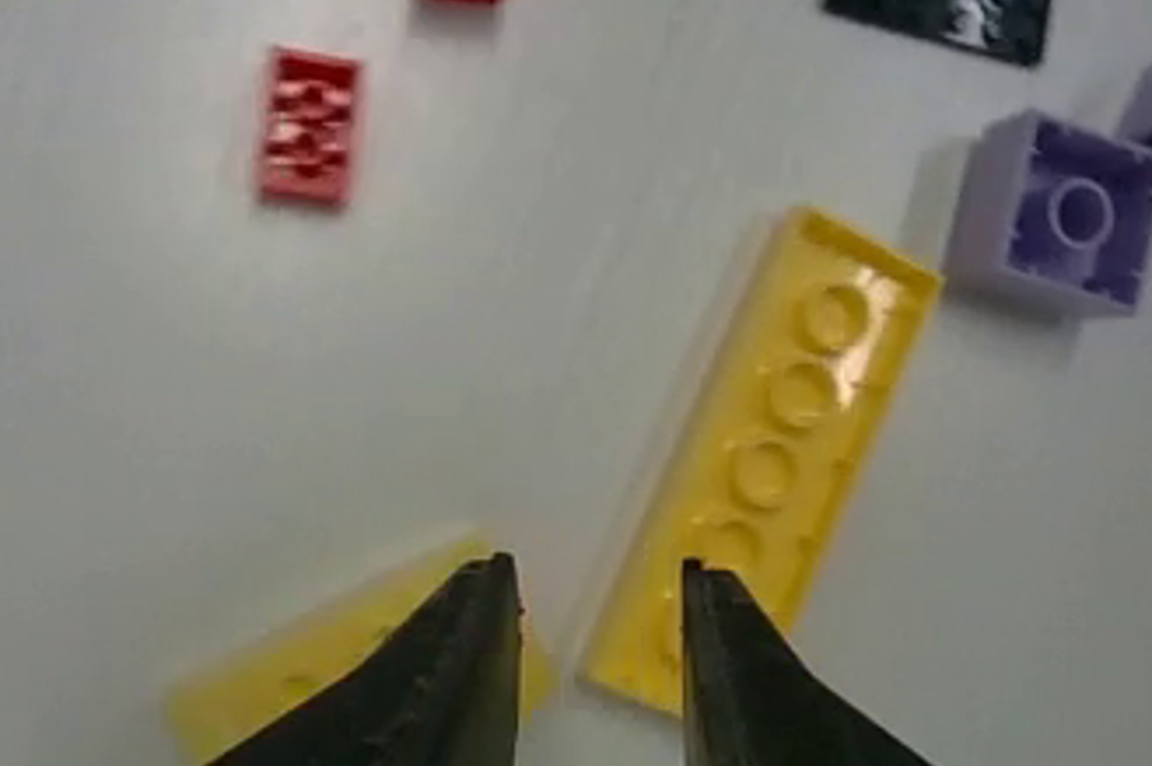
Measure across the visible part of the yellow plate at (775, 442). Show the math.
True span ≈ 9.5 cm
Edge pixels: (654, 709), (864, 232)
Apparent span = √((864 − 654)² + (709 − 232)²) = 521 px
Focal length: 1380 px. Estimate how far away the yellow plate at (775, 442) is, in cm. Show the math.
Distance = focal length × true span / apparent span = 1380 × 9.5 / 521 = 25.2 cm
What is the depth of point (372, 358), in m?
0.243
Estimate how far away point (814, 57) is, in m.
0.263
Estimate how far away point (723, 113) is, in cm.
25.8
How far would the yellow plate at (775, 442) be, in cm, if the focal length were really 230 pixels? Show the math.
Distance = focal length × true span / apparent span = 230 × 9.5 / 521 = 4.2 cm
